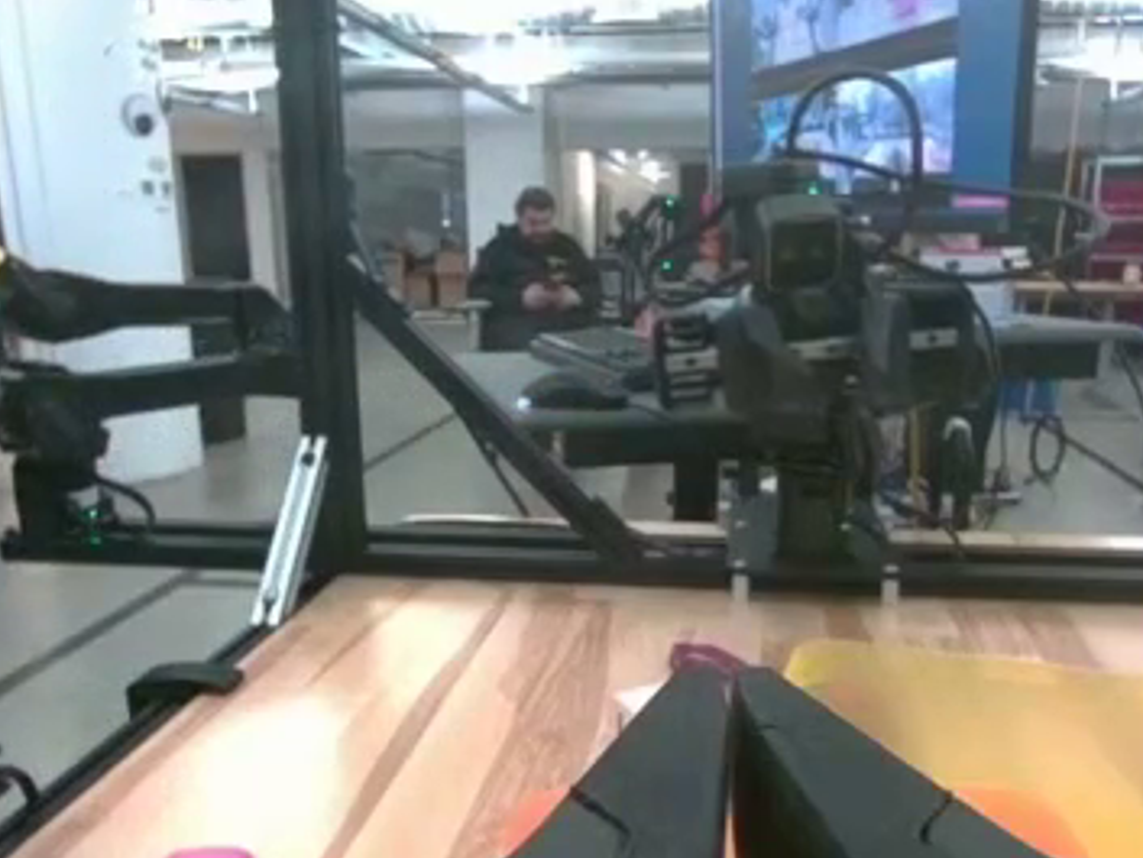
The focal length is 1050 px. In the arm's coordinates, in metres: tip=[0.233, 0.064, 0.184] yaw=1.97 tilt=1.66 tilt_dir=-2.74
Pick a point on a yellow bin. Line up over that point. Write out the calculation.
Yellow bin: at (1115, 746)
Spot straight below the gripper: below the picture
Offset right in the picture ≈ 0.220 m
Offset up in the picture ≈ 0.334 m
Picture right, in the arm's axes = (cos(yaw), sin(yaw)) = (cos(1.97), sin(1.97)) = (-0.389, 0.921)
Picture up, in the arm's axes = (-sin(yaw), cos(yaw)) = (-0.921, -0.389)
Move = offset right · picture right + offset up · picture up = 0.220 · (-0.389, 0.921) + 0.334 · (-0.921, -0.389) = (-0.393, 0.073) m
Goal = tip + move = (0.233, 0.064) + (-0.393, 0.073) = (-0.160, 0.137) m
Length of the move = √((-0.393)² + 0.073²) = 0.400 m
Lined up before the move (within 0.02 m)? 0.400 ≥ 0.02, so no
